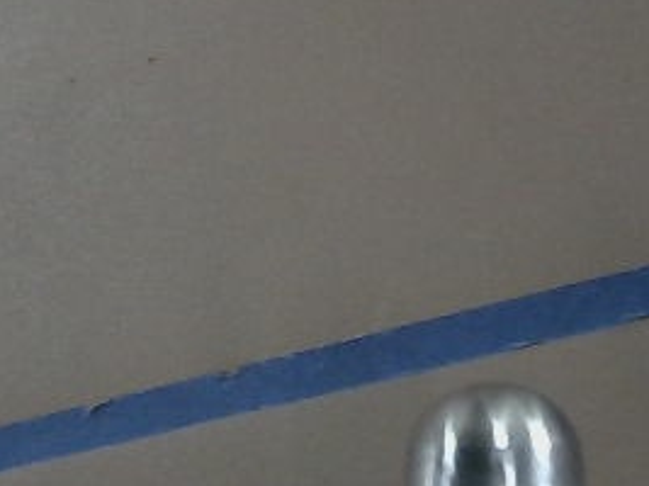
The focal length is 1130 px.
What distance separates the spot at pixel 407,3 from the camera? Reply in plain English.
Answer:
The range from the camera to the spot at pixel 407,3 is 0.243 m.
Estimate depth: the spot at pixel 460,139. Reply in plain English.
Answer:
The distance between the lens and the spot at pixel 460,139 is 0.231 m.
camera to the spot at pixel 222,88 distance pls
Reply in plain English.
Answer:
The camera's distance to the spot at pixel 222,88 comes out to 0.257 m.
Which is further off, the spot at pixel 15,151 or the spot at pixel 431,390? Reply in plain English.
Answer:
Checking the spot at pixel 15,151 against the spot at pixel 431,390, the farther from the camera turns out to be the spot at pixel 15,151.
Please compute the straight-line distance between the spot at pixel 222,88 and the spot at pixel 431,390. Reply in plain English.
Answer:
The real-world distance between the spot at pixel 222,88 and the spot at pixel 431,390 is approximately 0.085 m.
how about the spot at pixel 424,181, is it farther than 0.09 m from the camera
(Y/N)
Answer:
Y
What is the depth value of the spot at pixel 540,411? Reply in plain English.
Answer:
From the lens, the spot at pixel 540,411 is about 0.179 m away.
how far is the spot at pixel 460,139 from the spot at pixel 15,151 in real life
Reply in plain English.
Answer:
The distance of the spot at pixel 15,151 from the spot at pixel 460,139 is about 0.111 m.
